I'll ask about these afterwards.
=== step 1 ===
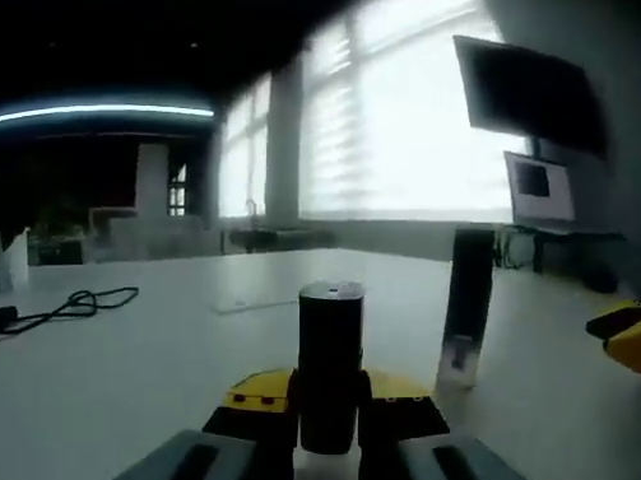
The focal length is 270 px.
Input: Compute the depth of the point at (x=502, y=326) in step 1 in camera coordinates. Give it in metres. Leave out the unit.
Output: 0.27
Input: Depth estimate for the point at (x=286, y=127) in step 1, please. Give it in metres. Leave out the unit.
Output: 2.42
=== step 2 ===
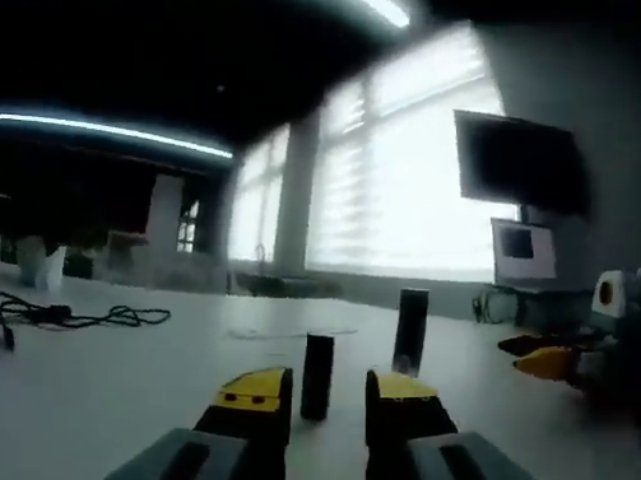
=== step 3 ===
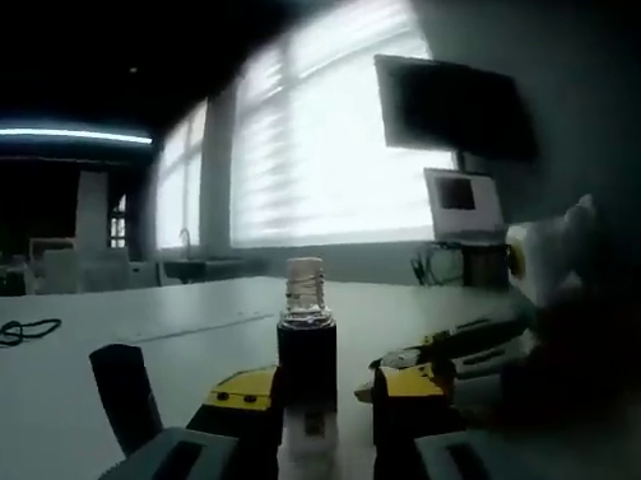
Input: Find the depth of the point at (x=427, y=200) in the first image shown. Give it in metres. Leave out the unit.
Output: 1.33
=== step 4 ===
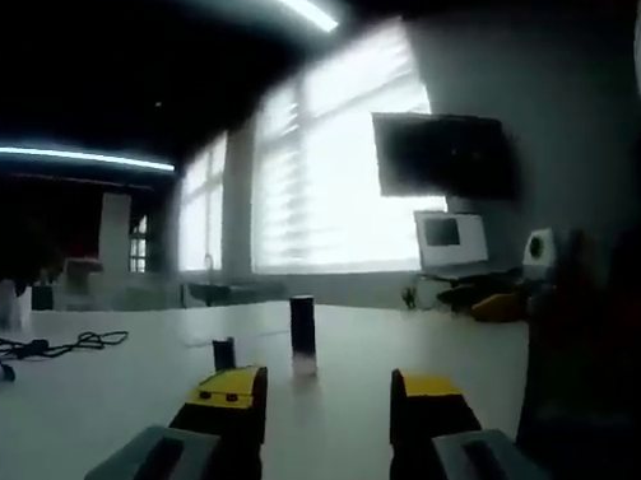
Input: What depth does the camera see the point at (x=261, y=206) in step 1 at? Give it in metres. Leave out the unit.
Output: 2.73
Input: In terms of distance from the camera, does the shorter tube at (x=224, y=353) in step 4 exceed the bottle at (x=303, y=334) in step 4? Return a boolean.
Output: False
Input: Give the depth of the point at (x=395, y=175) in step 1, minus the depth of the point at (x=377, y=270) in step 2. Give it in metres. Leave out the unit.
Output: -0.24
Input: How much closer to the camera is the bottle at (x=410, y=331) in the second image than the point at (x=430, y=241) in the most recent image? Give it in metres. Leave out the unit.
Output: 0.74
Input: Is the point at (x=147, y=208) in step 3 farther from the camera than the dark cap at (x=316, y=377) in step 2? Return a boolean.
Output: True
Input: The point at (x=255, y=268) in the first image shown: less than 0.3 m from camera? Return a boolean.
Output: False
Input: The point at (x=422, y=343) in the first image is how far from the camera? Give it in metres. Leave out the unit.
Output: 0.25
